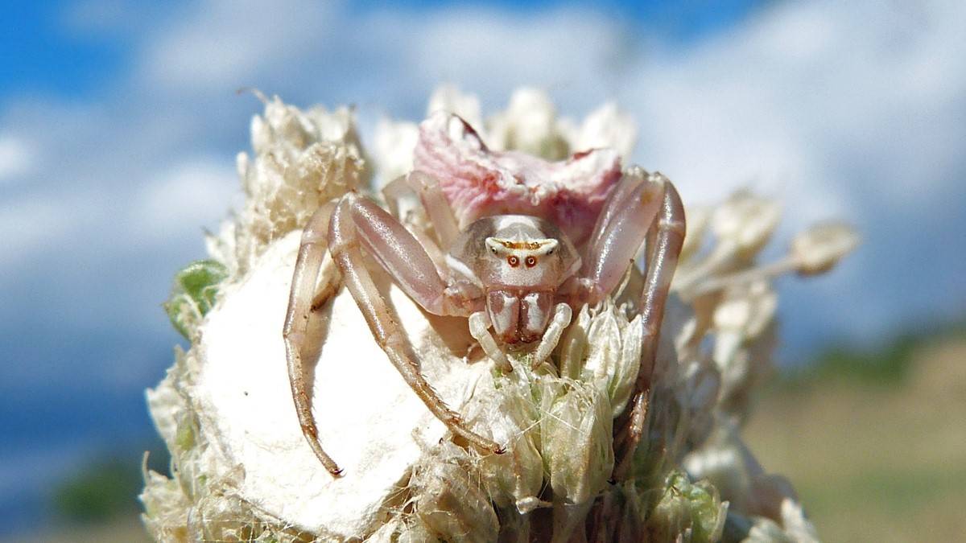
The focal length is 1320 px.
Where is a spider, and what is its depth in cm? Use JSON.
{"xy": [488, 269], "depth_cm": 3.6}
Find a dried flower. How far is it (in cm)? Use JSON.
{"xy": [518, 406], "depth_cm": 3.5}
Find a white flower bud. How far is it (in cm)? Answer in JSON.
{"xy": [515, 436], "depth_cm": 3.5}
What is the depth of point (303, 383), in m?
0.036
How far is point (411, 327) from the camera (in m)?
0.038
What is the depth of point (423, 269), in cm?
3.7
